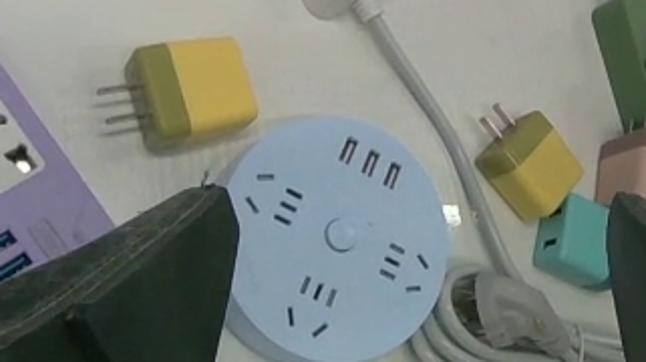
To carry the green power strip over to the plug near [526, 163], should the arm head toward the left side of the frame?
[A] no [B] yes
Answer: [B] yes
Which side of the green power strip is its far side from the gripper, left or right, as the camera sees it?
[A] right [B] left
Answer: [A] right
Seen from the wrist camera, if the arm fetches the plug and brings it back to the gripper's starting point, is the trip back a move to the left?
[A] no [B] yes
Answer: [B] yes
